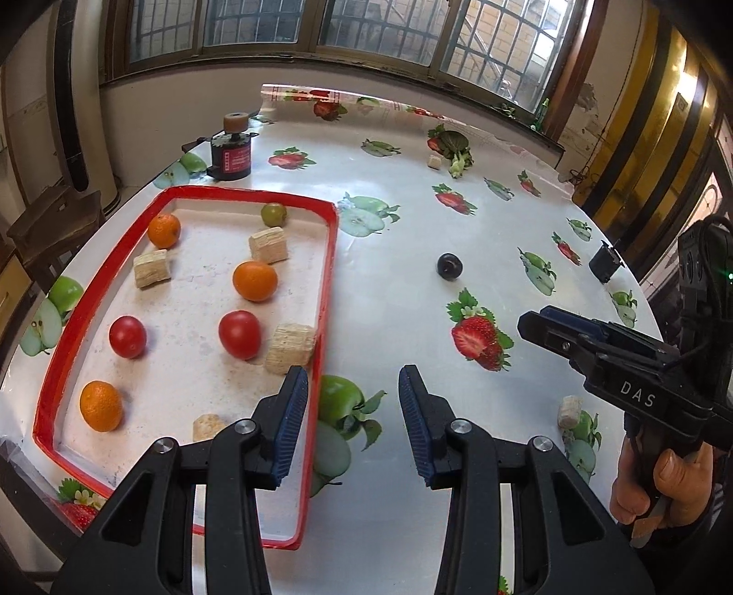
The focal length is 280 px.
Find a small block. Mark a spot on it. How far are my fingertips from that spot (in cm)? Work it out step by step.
Where the fingertips would meet: pixel (351, 373), depth ≈ 13.1 cm
Small block: pixel (268, 246), depth ≈ 23.5 cm
Forward = object depth − fingertip depth = 23.5 − 13.1 = 10.4 cm
Right of the fingertips ≈ -7.2 cm
Down from the fingertips ≈ -8.1 cm
Straight-line distance = √(forward² + right² + down²) = √(10.4² + (-7.2)² + (-8.1)²) = 15.0 cm
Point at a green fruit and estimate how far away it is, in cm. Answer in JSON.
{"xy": [332, 459], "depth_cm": 16.1}
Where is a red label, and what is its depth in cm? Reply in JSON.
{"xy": [235, 159], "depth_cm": 31.6}
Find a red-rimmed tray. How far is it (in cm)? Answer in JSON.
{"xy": [184, 376], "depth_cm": 16.9}
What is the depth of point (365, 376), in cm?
20.4
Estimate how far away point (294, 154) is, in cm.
41.2
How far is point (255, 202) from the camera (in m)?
0.28
